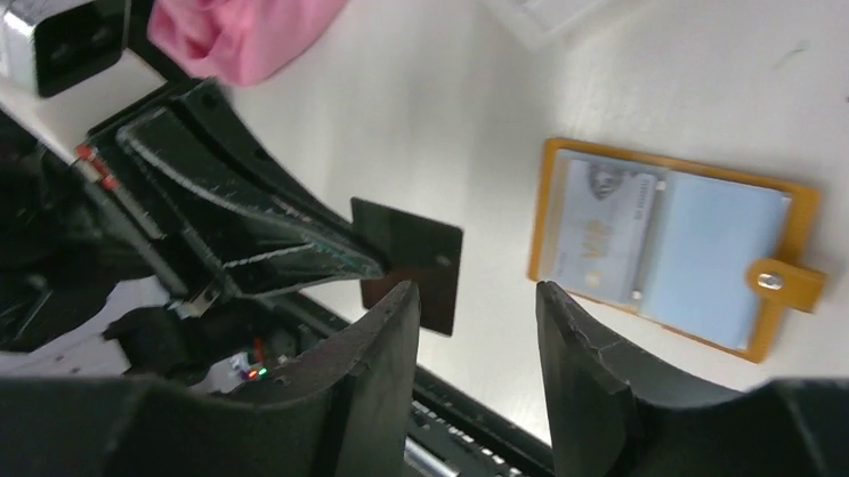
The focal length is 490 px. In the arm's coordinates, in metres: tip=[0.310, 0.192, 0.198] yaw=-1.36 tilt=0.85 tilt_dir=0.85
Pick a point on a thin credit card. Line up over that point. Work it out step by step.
Thin credit card: at (603, 190)
Where the gripper would land: (650, 203)
Offset right in the image ≈ -0.030 m
Offset up in the image ≈ 0.005 m
Image right, in the arm's axes = (cos(yaw), sin(yaw)) = (cos(-1.36), sin(-1.36)) = (0.209, -0.978)
Image up, in the arm's axes = (-sin(yaw), cos(yaw)) = (0.978, 0.209)
Move = offset right × image right + offset up × image up = -0.030 × (0.209, -0.978) + 0.005 × (0.978, 0.209) = (-0.001, 0.030) m
New position = tip + move = (0.310, 0.192) + (-0.001, 0.030) = (0.309, 0.222) m
Distance to move = √((-0.001)² + 0.030²) = 0.030 m
Lined up to begin with (within 0.02 m)? 0.030 ≥ 0.02, so no
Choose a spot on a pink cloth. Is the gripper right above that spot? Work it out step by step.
Pink cloth: at (243, 10)
Where the gripper would land: (650, 203)
Offset right in the image ≈ -0.374 m
Offset up in the image ≈ 0.145 m
Image right, in the arm's axes = (cos(yaw), sin(yaw)) = (cos(-1.36), sin(-1.36)) = (0.209, -0.978)
Image up, in the arm's axes = (-sin(yaw), cos(yaw)) = (0.978, 0.209)
Move = offset right × image right + offset up × image up = -0.374 × (0.209, -0.978) + 0.145 × (0.978, 0.209) = (0.064, 0.396) m
New position = tip + move = (0.310, 0.192) + (0.064, 0.396) = (0.374, 0.588) m
Distance to move = √(0.064² + 0.396²) = 0.401 m
Lined up (within 0.02 m)? 0.401 ≥ 0.02, so no
